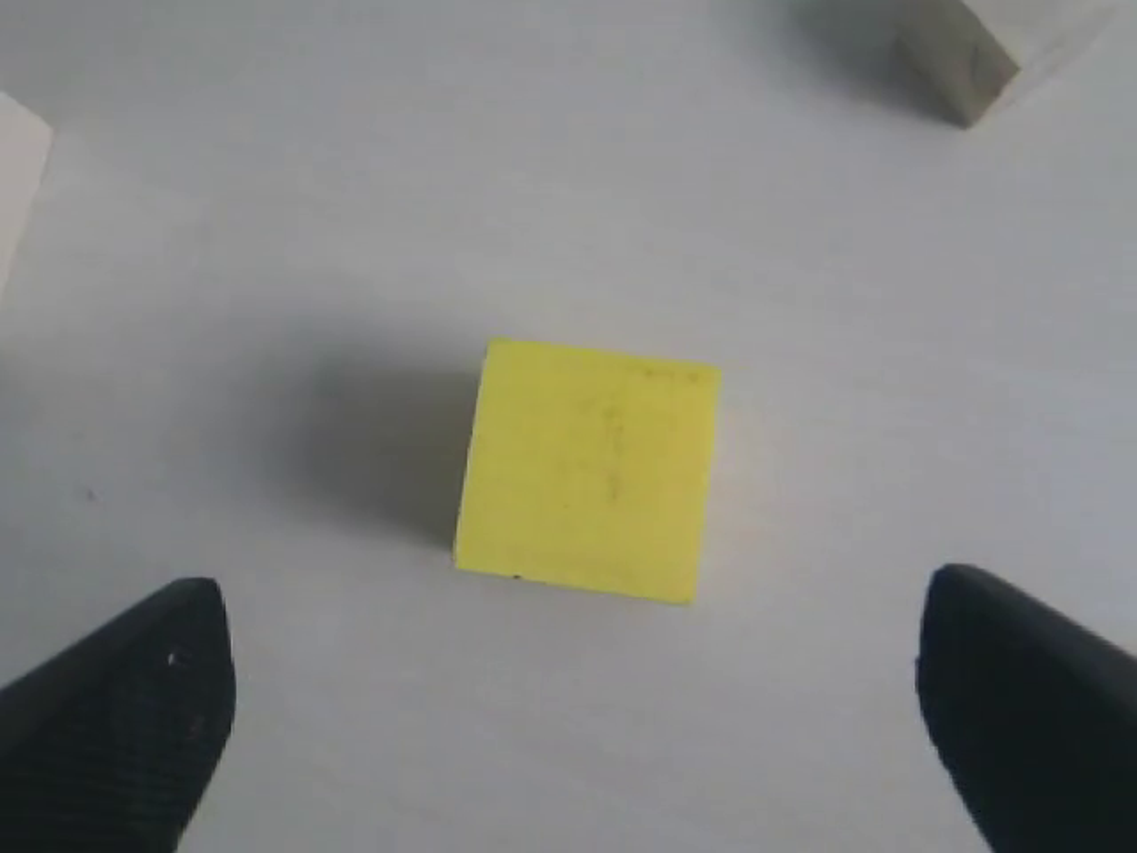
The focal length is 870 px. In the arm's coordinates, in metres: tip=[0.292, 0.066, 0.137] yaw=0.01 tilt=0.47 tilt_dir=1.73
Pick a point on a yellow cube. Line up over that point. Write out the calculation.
Yellow cube: pixel (594, 443)
Spot straight below the gripper: (593, 572)
Gap right in the picture ≈ -0.001 m
Gap up in the picture ≈ 0.032 m
Picture right, in the arm's axes = (cos(yaw), sin(yaw)) = (cos(0.01), sin(0.01)) = (1.000, 0.010)
Picture up, in the arm's axes = (-sin(yaw), cos(yaw)) = (-0.010, 1.000)
Move = gap right · picture right + gap up · picture up = -0.001 · (1.000, 0.010) + 0.032 · (-0.010, 1.000) = (-0.001, 0.032) m
New position = tip + move = (0.292, 0.066) + (-0.001, 0.032) = (0.291, 0.098) m
Length of the move = √((-0.001)² + 0.032²) = 0.032 m
Lined up to begin with (within 0.02 m)? 0.032 ≥ 0.02, so no
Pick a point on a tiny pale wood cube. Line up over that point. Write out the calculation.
Tiny pale wood cube: pixel (985, 52)
Spot straight below the gripper: (593, 572)
Gap right in the picture ≈ 0.113 m
Gap up in the picture ≈ 0.150 m
Picture right, in the arm's axes = (cos(yaw), sin(yaw)) = (cos(0.01), sin(0.01)) = (1.000, 0.010)
Picture up, in the arm's axes = (-sin(yaw), cos(yaw)) = (-0.010, 1.000)
Move = gap right · picture right + gap up · picture up = 0.113 · (1.000, 0.010) + 0.150 · (-0.010, 1.000) = (0.112, 0.151) m
New position = tip + move = (0.292, 0.066) + (0.112, 0.151) = (0.404, 0.217) m
Length of the move = √(0.112² + 0.151²) = 0.188 m
Lined up to begin with (within 0.02 m)? 0.188 ≥ 0.02, so no
